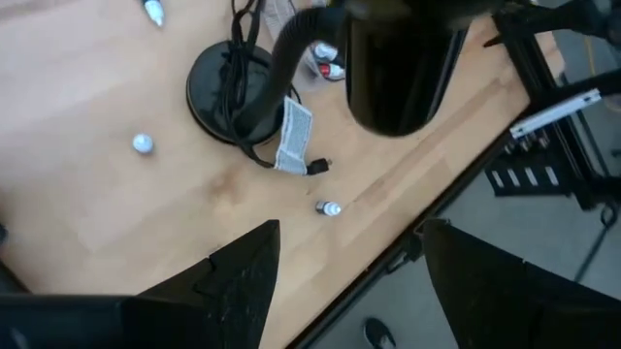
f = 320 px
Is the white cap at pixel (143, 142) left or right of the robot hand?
The white cap at pixel (143, 142)? left.
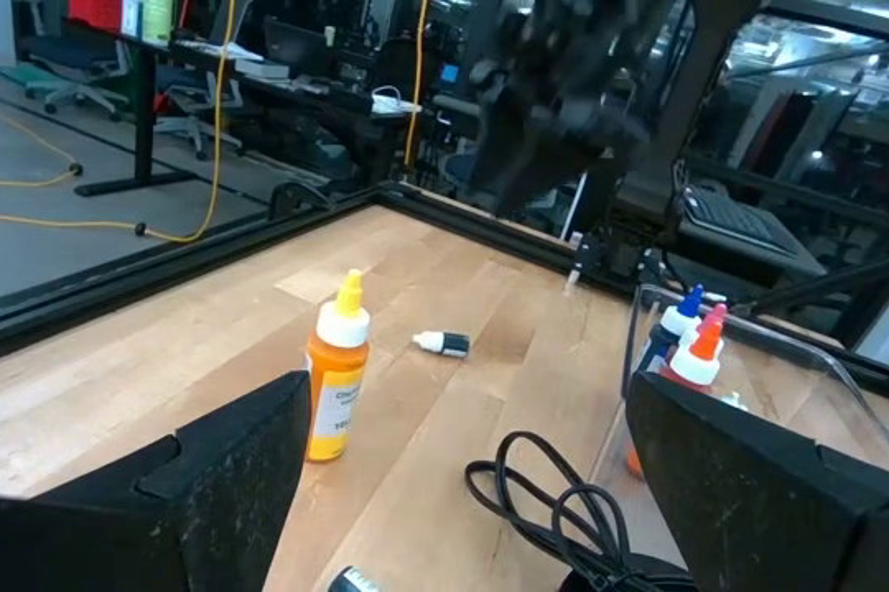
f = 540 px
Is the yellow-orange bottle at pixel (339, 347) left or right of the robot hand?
The yellow-orange bottle at pixel (339, 347)? left.
